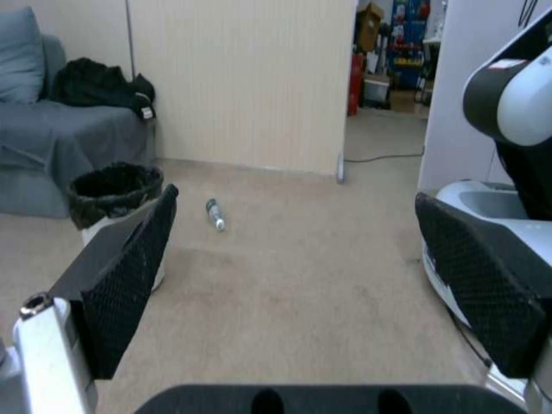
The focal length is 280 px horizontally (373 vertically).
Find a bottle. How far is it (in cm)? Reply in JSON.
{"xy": [213, 209], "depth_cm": 121.5}
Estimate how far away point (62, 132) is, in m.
1.11
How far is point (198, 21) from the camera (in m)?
1.64
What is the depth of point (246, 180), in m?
1.64
